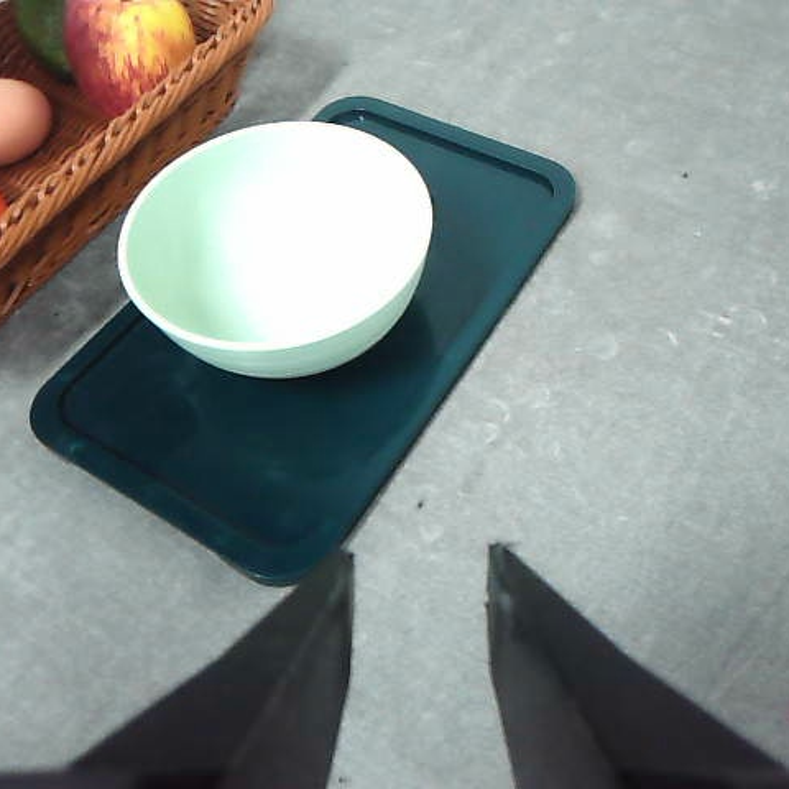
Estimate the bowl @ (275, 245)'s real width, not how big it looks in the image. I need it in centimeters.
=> About 12.9cm
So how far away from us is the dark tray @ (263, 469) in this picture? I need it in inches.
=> About 12.7in
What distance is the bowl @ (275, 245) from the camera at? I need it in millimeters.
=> About 373mm
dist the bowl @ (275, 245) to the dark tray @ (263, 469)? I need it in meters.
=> About 0.119m
